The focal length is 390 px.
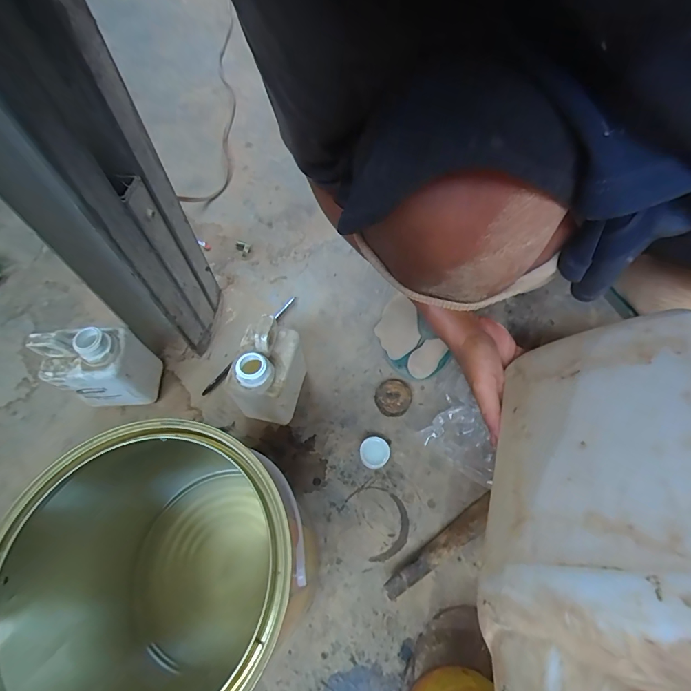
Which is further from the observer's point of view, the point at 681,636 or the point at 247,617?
the point at 247,617

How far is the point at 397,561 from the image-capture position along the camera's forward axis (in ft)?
1.372

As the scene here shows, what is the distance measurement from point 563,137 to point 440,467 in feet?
1.286

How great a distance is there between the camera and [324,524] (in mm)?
438

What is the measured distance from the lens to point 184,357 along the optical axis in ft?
1.744

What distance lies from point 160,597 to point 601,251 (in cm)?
46.3

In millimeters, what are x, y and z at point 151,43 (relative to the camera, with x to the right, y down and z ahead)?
(-422, -656, 843)

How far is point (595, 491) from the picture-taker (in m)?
0.248

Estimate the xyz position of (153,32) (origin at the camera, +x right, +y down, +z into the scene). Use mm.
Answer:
(-430, -704, 872)

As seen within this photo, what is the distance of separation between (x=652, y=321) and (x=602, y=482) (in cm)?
15.7

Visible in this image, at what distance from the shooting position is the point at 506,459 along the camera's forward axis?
32.7 cm

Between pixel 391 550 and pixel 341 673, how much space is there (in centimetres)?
11.8

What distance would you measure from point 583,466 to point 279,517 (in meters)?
0.206

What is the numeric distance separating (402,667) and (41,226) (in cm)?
51.6

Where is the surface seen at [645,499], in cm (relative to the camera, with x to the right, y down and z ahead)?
(17.6, 9.0, 22.8)

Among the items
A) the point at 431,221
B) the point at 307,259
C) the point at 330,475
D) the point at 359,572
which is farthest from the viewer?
the point at 307,259

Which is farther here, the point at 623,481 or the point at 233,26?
the point at 233,26

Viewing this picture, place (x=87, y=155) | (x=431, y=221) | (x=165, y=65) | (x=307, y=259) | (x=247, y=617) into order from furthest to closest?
(x=165, y=65)
(x=307, y=259)
(x=247, y=617)
(x=87, y=155)
(x=431, y=221)

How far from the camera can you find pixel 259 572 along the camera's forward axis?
397 millimetres

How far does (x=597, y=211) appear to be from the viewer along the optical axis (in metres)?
0.146

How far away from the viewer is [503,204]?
15.4 centimetres

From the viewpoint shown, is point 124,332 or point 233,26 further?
point 233,26

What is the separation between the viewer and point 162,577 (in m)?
0.389
